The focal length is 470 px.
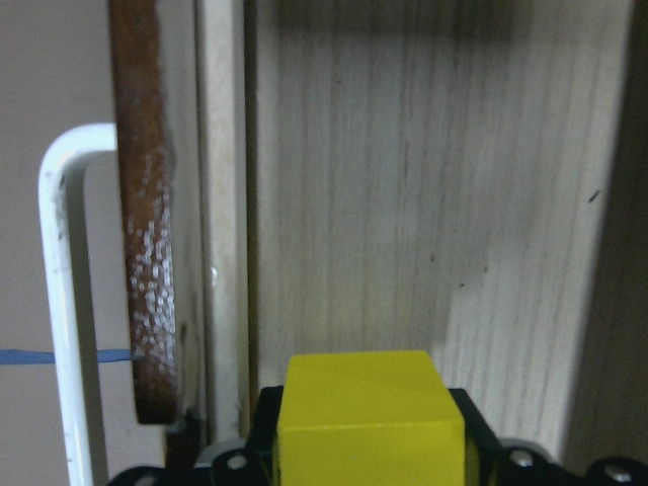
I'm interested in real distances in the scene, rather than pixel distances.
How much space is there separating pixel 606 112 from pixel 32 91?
11.03 inches

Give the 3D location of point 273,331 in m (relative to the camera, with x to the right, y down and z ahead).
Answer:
(-0.019, 0.031, 0.167)

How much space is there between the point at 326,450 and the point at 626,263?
0.14m

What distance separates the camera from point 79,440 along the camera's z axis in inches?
5.48

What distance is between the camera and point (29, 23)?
252 millimetres

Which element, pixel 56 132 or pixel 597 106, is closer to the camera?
pixel 597 106

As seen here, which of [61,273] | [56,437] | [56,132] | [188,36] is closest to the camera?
[188,36]

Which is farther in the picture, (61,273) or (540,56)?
(540,56)

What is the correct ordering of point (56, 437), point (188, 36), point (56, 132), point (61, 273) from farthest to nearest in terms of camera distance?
point (56, 437) > point (56, 132) > point (61, 273) > point (188, 36)

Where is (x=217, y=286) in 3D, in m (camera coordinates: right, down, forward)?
(-0.028, 0.011, 0.121)

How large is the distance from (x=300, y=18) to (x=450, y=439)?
0.427ft

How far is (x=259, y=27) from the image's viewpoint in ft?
0.48

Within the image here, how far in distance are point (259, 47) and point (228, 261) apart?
0.07 meters

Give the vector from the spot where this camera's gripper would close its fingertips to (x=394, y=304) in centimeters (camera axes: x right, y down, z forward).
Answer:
(1.2, -3.6, 1.1)

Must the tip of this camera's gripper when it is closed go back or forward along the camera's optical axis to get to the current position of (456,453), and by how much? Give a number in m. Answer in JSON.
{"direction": "back", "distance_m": 0.038}

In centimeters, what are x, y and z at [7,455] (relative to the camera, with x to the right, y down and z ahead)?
(-20.6, 13.6, 30.1)

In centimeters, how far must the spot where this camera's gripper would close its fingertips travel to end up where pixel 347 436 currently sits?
3.9

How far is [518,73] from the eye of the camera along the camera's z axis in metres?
0.16

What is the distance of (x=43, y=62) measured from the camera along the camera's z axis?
0.26 meters

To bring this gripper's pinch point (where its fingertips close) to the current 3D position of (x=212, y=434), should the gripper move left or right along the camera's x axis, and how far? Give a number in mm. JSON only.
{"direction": "left", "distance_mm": 44}

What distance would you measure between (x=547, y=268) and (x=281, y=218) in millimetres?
101

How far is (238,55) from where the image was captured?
4.62 inches

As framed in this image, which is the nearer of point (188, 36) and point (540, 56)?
point (188, 36)

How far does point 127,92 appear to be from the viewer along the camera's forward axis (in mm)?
82

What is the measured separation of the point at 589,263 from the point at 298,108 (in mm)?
123

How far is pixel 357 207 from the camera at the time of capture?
162 mm

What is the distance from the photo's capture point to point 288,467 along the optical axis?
4.84 inches
